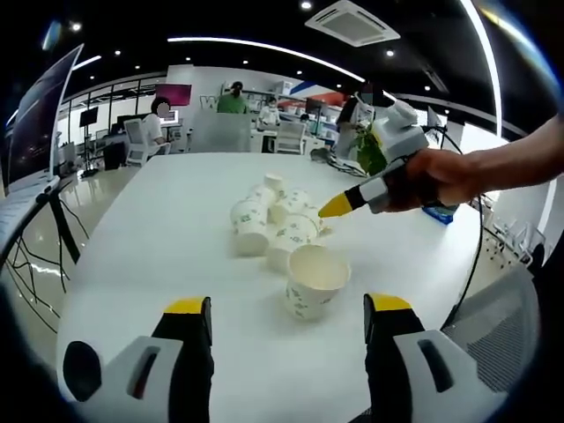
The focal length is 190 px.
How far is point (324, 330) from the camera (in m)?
0.20
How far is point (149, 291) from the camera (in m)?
0.20
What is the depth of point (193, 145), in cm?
109.7
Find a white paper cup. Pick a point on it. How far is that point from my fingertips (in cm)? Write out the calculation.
Where the fingertips would meet: pixel (283, 283), depth ≈ 12.4 cm
White paper cup: pixel (294, 200), depth ≈ 40.2 cm
Forward = object depth − fingertip depth = 40.2 − 12.4 = 27.8 cm
Right of the fingertips ≈ 1.9 cm
Down from the fingertips ≈ -7.5 cm
Distance = √(forward² + right² + down²) = √(27.8² + 1.9² + (-7.5)²) = 28.9 cm
